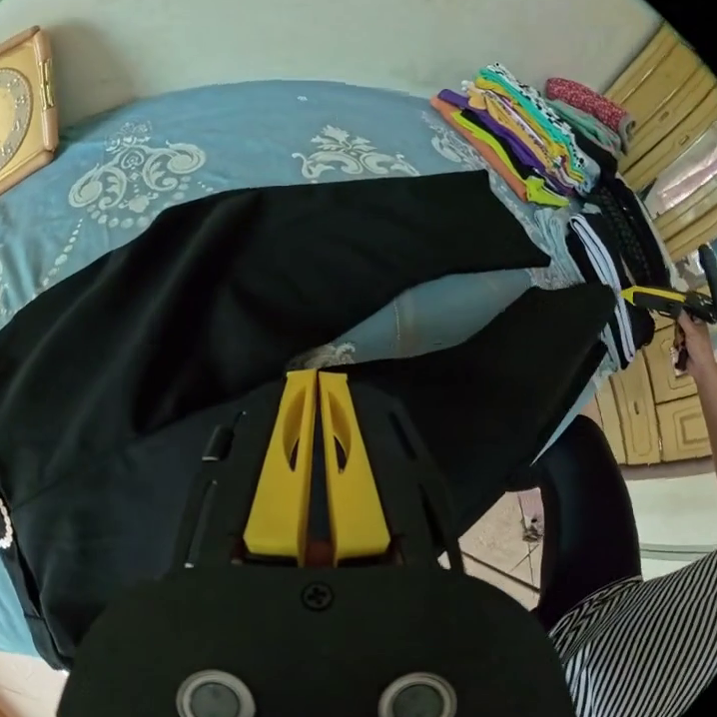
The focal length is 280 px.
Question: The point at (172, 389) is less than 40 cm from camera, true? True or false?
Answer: true

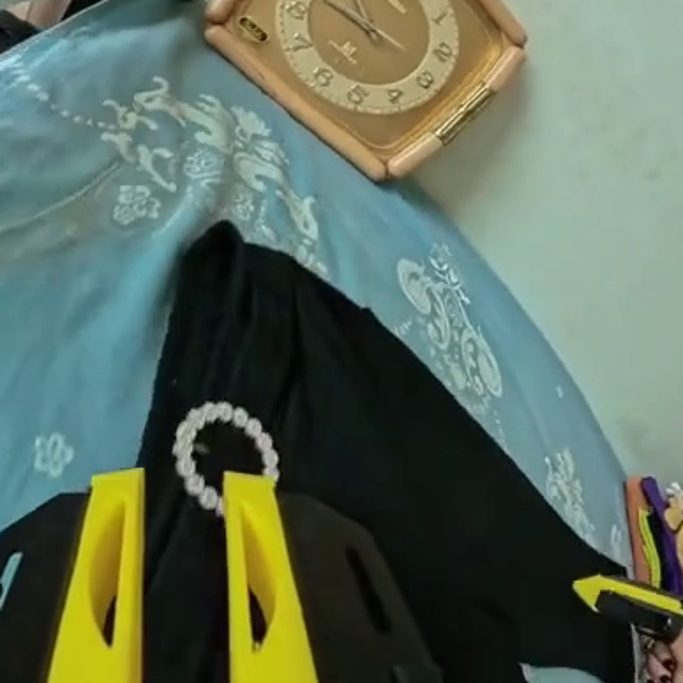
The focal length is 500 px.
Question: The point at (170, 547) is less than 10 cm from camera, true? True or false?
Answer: false

